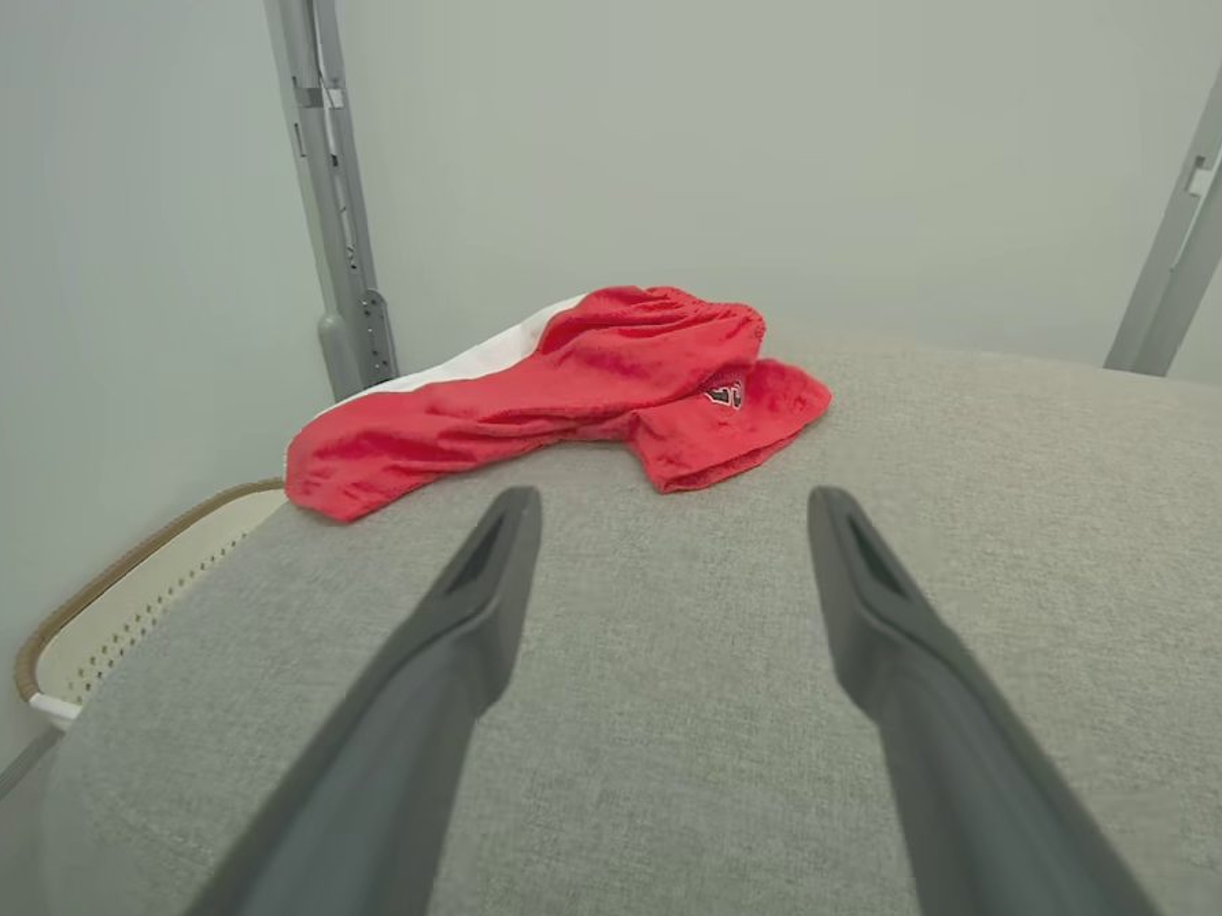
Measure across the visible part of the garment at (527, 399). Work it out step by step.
Physical size ≈ 28.6 cm
Edge pixels: (315, 419), (808, 374)
Apparent size = √((808 − 315)² + (419 − 374)²) = 495 px
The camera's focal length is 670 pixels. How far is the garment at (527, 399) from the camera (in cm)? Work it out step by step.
Distance from the camera = focal length × physical size ÷ apparent size = 670 × 28.6 ÷ 495 = 38.7 cm
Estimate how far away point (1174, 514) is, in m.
0.321
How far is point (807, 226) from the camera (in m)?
0.787
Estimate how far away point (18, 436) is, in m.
0.472
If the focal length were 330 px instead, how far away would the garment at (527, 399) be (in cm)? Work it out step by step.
Distance from the camera = focal length × physical size ÷ apparent size = 330 × 28.6 ÷ 495 = 19.1 cm
